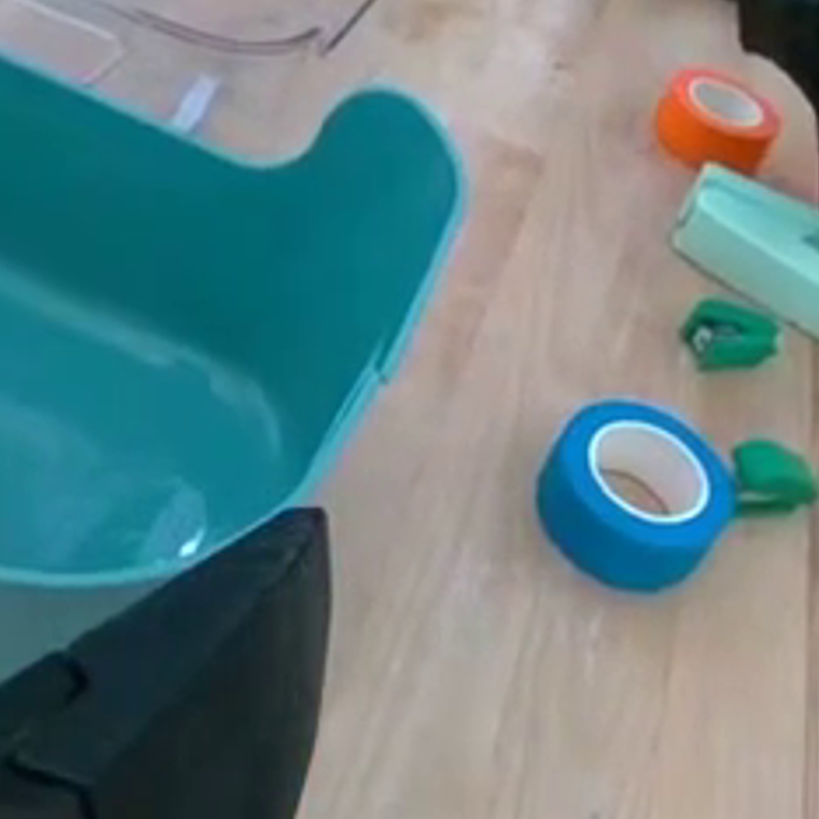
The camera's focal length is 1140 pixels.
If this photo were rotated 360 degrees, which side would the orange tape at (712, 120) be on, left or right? Right.
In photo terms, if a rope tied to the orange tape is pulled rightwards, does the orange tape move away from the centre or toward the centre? Away from the centre.
